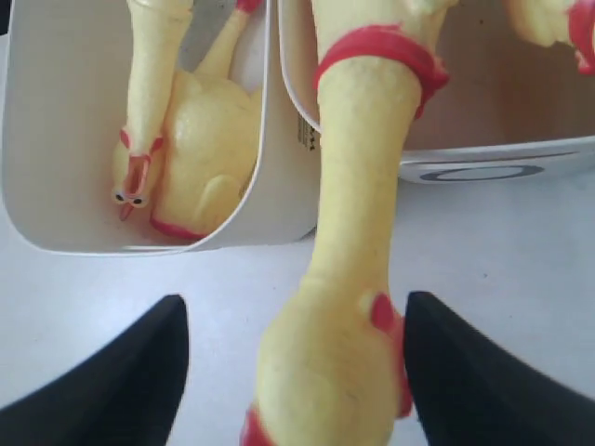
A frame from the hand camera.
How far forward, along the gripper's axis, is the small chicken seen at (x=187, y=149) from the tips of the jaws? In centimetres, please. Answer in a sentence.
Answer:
The small chicken seen at (x=187, y=149) is 20.3 cm ahead.
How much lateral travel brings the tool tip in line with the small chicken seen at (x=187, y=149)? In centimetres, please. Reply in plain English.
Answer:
For the small chicken seen at (x=187, y=149): 7.1 cm to the left.
